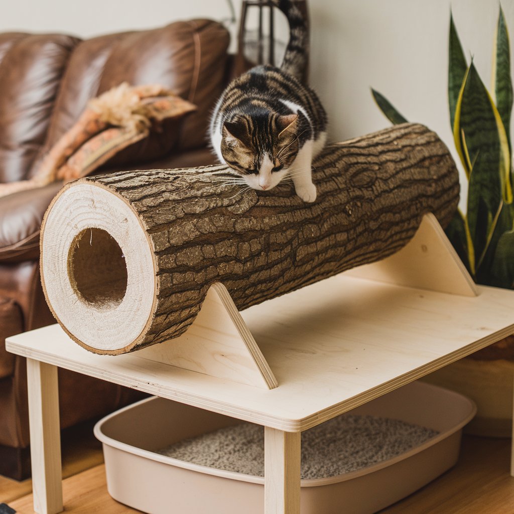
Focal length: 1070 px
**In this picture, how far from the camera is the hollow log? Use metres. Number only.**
1.44

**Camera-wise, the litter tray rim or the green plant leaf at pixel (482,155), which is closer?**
litter tray rim

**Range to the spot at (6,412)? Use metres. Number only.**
1.71

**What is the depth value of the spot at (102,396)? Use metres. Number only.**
1.83

